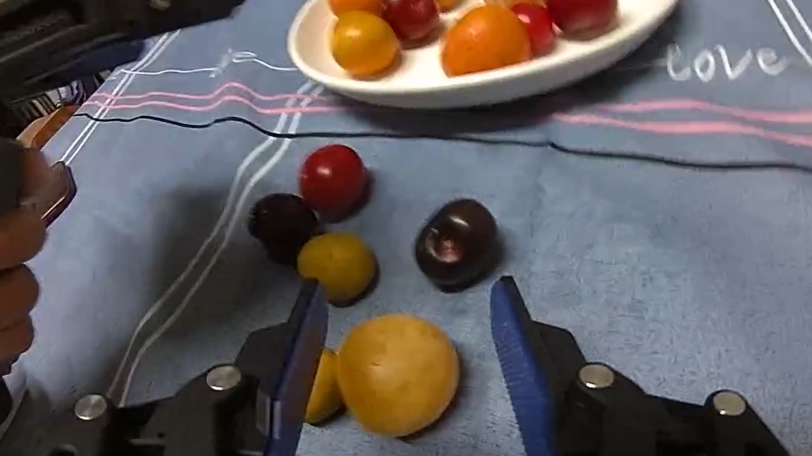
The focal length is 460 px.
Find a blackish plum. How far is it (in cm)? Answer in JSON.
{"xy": [283, 226], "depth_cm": 18.3}
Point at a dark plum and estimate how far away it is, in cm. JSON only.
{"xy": [456, 244], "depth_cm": 15.1}
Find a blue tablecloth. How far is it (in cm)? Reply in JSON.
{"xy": [679, 284], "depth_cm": 12.9}
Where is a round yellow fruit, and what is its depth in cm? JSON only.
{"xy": [398, 375], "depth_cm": 11.6}
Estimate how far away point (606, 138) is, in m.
0.18
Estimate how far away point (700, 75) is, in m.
0.19
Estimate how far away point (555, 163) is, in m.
0.18
